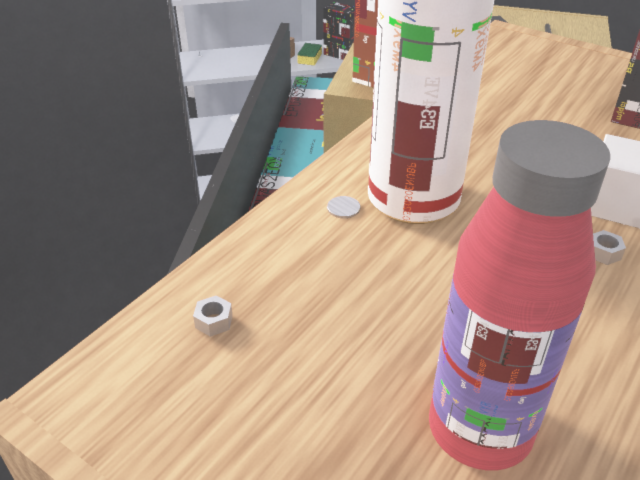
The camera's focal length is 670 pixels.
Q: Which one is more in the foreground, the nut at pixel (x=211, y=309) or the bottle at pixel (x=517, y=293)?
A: bottle
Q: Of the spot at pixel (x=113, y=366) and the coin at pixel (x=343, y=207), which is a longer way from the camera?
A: coin at pixel (x=343, y=207)
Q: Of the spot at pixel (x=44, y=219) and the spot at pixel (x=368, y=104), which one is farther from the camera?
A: spot at pixel (x=44, y=219)
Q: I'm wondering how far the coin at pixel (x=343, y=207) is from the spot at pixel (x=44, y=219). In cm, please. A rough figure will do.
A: 216
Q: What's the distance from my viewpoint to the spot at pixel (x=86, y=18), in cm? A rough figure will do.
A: 367
